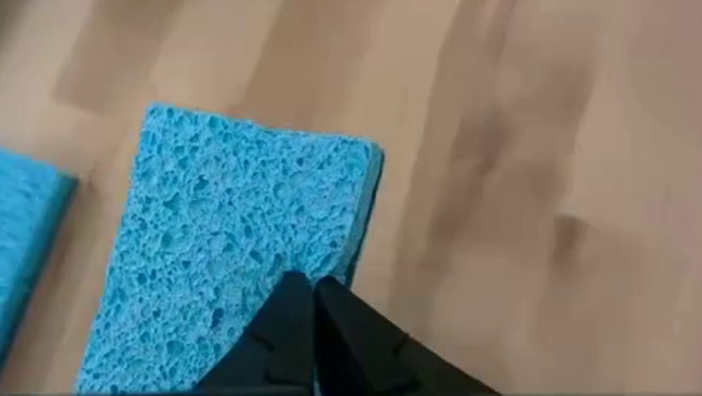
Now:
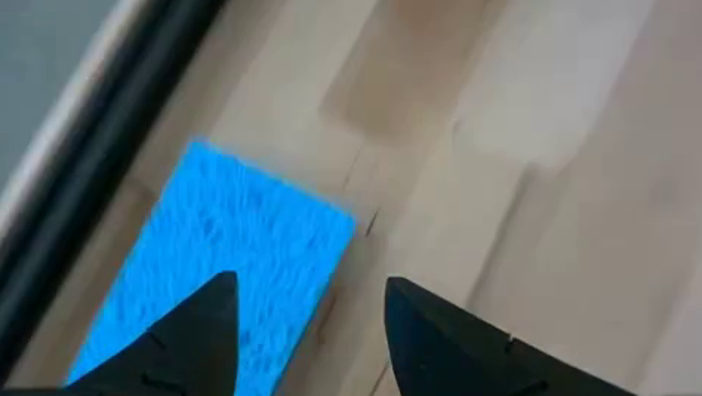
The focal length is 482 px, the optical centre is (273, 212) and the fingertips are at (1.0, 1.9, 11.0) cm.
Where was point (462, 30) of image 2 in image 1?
[158, 15]
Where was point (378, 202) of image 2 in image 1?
[95, 159]
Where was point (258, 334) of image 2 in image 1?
out of view
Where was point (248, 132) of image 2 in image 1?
out of view
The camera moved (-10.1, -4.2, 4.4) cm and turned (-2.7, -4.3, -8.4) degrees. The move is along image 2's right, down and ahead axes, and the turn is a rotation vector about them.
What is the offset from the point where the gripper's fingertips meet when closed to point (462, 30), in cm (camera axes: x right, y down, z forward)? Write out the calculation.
In image 1: (158, 15)
Lens distortion: small
Without the rotation = (158, 15) rotated by (2.7, 4.3, 8.4) degrees = (225, -22)
Shift in x = 225 - 462 = -237 px
Pixels from centre = 225 - 273 = -48 px
Depth = (focal length * move right - pixels from centre * move ahead) / shift = (482 * (-10.1) - (-48) * 4.4) / (-237) = (-4868.2 - (-211.2)) / (-237) = -4657 / (-237) = 19.6 cm
Right of the camera = (x - centre x) * depth / focal length = (462 - 273) * 19.6 / 482 = 7.7 cm
Down from the camera = (y - centre y) * depth / focal length = (30 - 212) * 19.6 / 482 = -7.4 cm
Offset = (right, down, depth) - fingertips = (7.7, -7.4, 19.6) - (1.0, 1.9, 11.0) = (6.7, -9.3, 8.6) cm
Would the fingertips close on that exact spot? no
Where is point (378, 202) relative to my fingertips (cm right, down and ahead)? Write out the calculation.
In image 1: (95, 159)
Lens distortion: small
Without the rotation = (95, 159) rotated by (2.7, 4.3, 8.4) degrees = (145, 115)
Shift in x = 145 - 378 = -233 px
Pixels from centre = 145 - 273 = -128 px
Depth = (focal length * move right - pixels from centre * move ahead) / shift = (482 * (-10.1) - (-128) * 4.4) / (-233) = (-4868.2 - (-563.2)) / (-233) = -4305 / (-233) = 18.5 cm
Right of the camera = (x - centre x) * depth / focal length = (378 - 273) * 18.5 / 482 = 4.0 cm
Down from the camera = (y - centre y) * depth / focal length = (202 - 212) * 18.5 / 482 = -0.4 cm
Offset = (right, down, depth) - fingertips = (4.0, -0.4, 18.5) - (1.0, 1.9, 11.0) = (3.0, -2.3, 7.5) cm
Would the fingertips close on that exact spot? no
